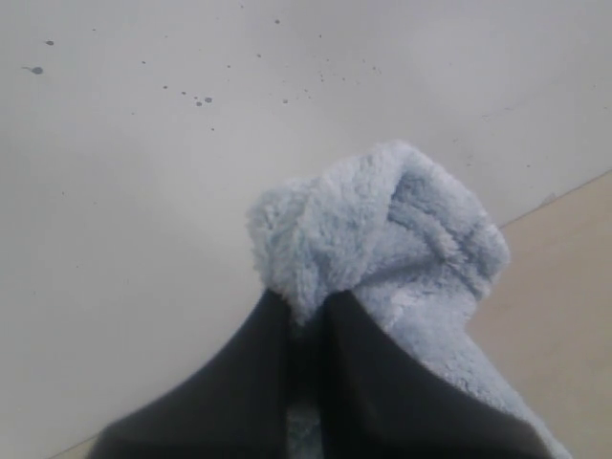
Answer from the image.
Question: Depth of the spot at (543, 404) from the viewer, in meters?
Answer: 0.417 m

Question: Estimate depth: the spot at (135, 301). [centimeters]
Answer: 54.4 cm

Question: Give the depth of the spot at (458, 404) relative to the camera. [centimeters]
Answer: 6.2 cm

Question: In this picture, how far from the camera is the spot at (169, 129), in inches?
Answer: 17.8 in

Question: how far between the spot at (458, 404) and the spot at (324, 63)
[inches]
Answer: 16.5 in

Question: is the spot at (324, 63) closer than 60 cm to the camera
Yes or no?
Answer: Yes

